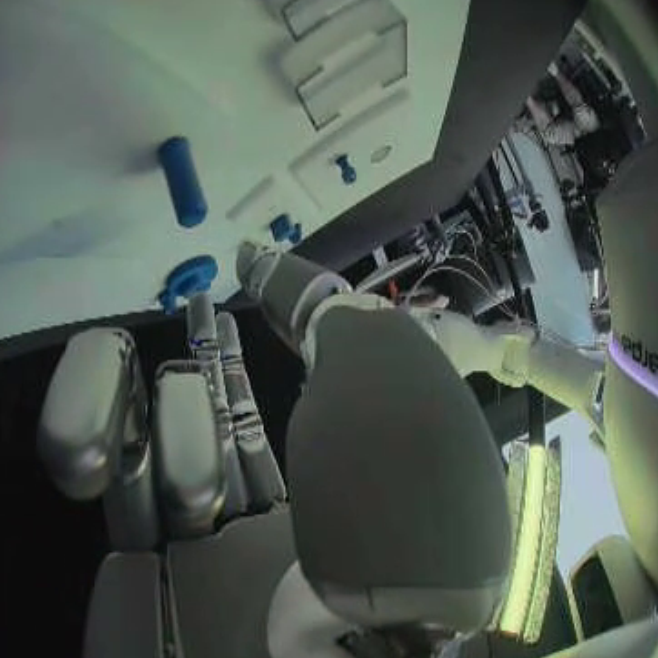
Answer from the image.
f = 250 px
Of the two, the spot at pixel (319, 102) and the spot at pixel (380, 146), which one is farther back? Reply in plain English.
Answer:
Out of the spot at pixel (319, 102) and the spot at pixel (380, 146), the one further from the camera is the spot at pixel (380, 146).
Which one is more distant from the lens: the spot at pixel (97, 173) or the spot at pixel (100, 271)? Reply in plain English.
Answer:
Between the spot at pixel (97, 173) and the spot at pixel (100, 271), the greater distance from the camera belongs to the spot at pixel (100, 271).
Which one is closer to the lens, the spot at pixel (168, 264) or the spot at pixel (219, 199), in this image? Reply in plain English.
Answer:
Between the spot at pixel (168, 264) and the spot at pixel (219, 199), the one that comes first in depth is the spot at pixel (219, 199).
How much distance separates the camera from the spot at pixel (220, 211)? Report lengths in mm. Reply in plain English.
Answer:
By my estimate, the spot at pixel (220, 211) is 194 mm from the camera.
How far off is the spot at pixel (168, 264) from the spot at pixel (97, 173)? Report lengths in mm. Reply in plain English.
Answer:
The segment joining the spot at pixel (97, 173) and the spot at pixel (168, 264) has a length of 129 mm.
